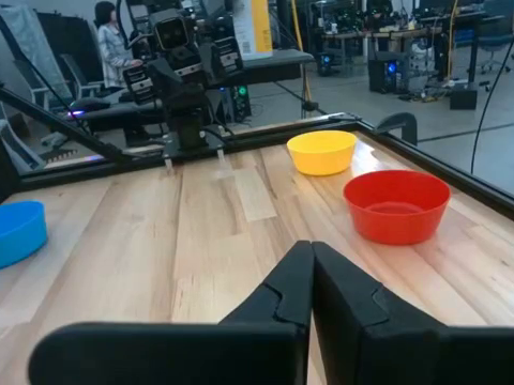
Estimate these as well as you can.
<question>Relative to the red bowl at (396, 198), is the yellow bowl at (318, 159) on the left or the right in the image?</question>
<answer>left</answer>
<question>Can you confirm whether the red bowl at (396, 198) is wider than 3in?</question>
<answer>yep</answer>
